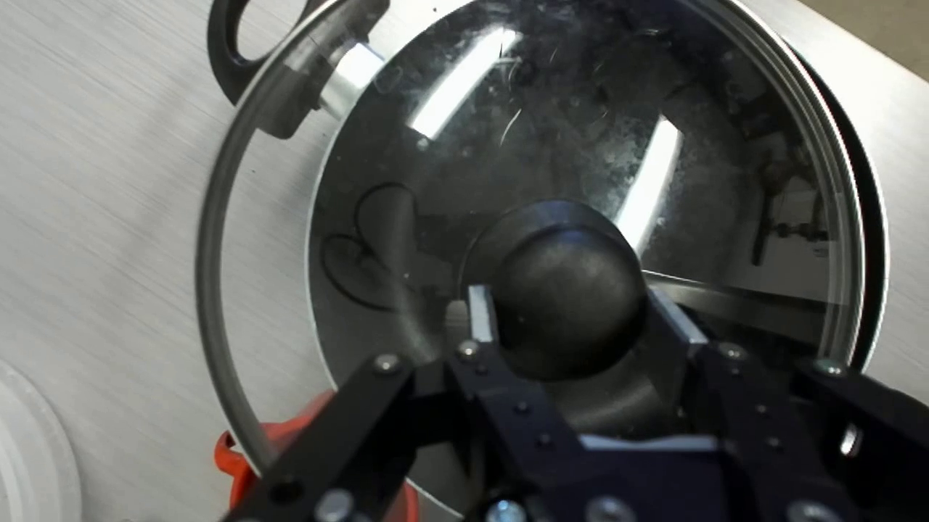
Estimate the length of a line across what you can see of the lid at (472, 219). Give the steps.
True span: about 23.8 cm
Edge pixels: (200, 242), (855, 189)
Apparent span = sqrt((855 - 200)^2 + (242 - 189)^2) = 657 px
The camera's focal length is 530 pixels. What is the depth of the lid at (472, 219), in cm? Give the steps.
Distance = focal length * true span / apparent span = 530 * 23.8 / 657 = 19.2 cm
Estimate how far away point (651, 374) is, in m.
0.156
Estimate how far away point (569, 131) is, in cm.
19.7
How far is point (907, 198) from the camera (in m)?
0.332
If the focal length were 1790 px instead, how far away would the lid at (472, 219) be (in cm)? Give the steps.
Distance = focal length * true span / apparent span = 1790 * 23.8 / 657 = 64.8 cm
